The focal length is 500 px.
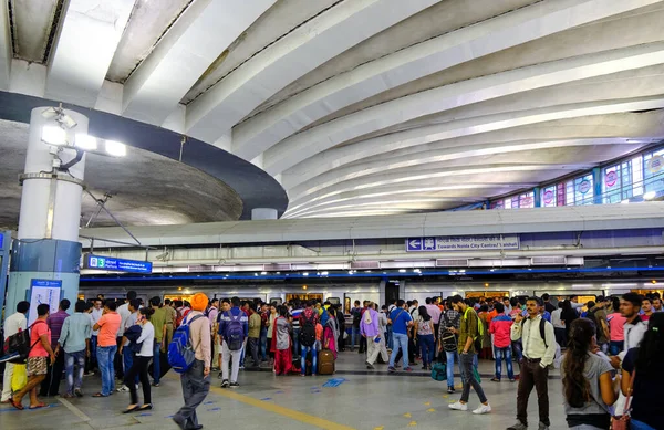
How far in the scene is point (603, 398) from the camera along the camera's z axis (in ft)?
12.0

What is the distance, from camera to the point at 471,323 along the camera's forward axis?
7.61m

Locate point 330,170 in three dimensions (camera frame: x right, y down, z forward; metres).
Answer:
(-0.07, -1.77, 19.91)

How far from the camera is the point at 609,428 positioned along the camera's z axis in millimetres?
3697

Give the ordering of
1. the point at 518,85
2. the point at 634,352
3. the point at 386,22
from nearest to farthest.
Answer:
the point at 634,352
the point at 386,22
the point at 518,85

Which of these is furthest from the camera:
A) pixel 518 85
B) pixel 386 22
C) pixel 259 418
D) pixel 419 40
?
pixel 518 85

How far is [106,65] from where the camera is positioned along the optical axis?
29.1ft

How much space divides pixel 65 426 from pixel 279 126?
8.09 m

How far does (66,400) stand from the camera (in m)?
8.34

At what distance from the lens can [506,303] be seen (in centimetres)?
1448

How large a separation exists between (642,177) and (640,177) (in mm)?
172

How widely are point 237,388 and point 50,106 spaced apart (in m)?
6.60

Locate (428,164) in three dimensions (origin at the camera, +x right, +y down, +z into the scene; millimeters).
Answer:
(4461, -2345, 22969)

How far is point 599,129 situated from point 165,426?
1950 cm

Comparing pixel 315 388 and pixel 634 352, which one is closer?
pixel 634 352

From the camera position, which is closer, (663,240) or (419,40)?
(419,40)

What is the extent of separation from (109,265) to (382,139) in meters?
9.37

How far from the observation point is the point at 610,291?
50.1 feet

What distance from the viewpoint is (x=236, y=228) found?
58.7ft

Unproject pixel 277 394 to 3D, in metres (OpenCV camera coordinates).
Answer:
(-0.98, 3.21, 8.93)

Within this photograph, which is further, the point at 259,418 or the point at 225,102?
the point at 225,102

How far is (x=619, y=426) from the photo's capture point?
3.38m

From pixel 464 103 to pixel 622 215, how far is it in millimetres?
6128
